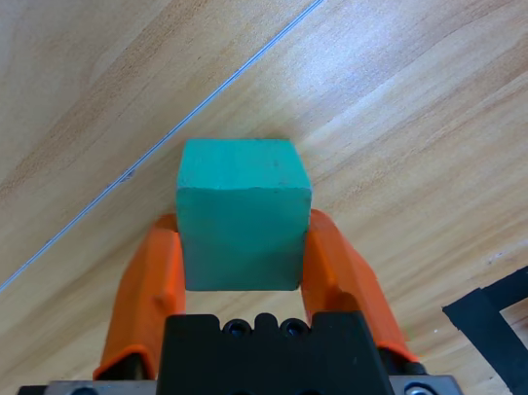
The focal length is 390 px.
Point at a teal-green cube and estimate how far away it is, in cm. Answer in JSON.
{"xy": [244, 191], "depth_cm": 11.2}
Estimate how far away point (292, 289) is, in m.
0.131
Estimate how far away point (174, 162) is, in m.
0.151
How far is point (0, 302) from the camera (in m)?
0.190
